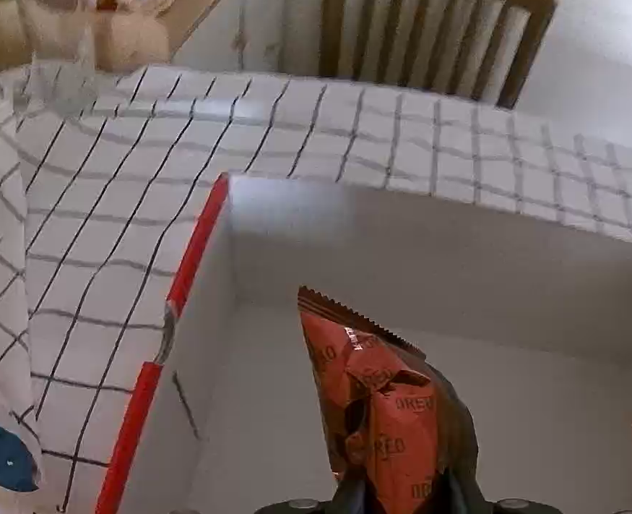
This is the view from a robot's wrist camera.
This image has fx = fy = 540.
In this photo, of the spot at pixel 118,390 and the spot at pixel 483,154, the more distant one is the spot at pixel 483,154.
The spot at pixel 503,493 is at a depth of 26 centimeters.
From the viewpoint of this photo, the spot at pixel 415,505 is 11 centimeters away.
The distance of the spot at pixel 503,493 from the spot at pixel 118,390 is about 23 centimeters.
Looking through the camera, the spot at pixel 78,373 is about 30 centimeters away.
The distance from the spot at pixel 78,373 to the spot at pixel 483,154 is 37 centimeters.
The depth at the spot at pixel 299,330 is 33 centimeters.
